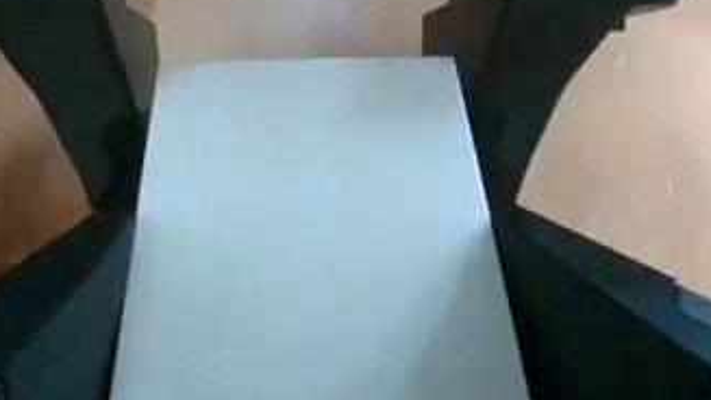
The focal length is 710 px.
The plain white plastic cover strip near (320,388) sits 2.8 centimetres from the gripper's fingertips.
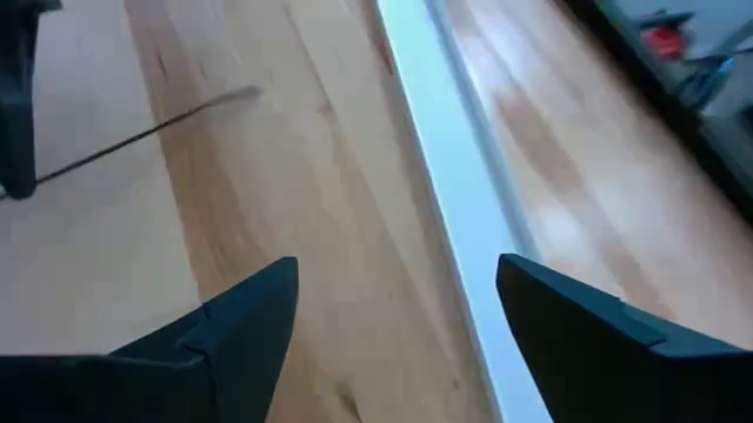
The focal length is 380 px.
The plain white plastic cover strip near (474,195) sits 12.0 centimetres from the gripper's fingertips.
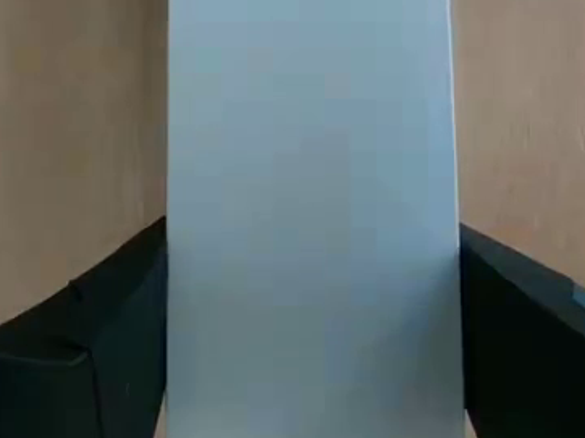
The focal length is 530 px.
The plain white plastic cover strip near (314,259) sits 2.2 centimetres from the gripper's fingertips.
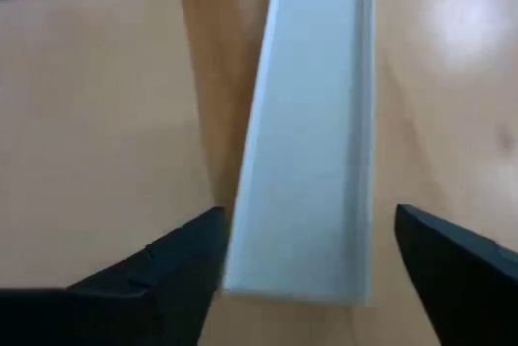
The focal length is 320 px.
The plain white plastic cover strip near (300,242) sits 1.8 centimetres from the gripper's fingertips.
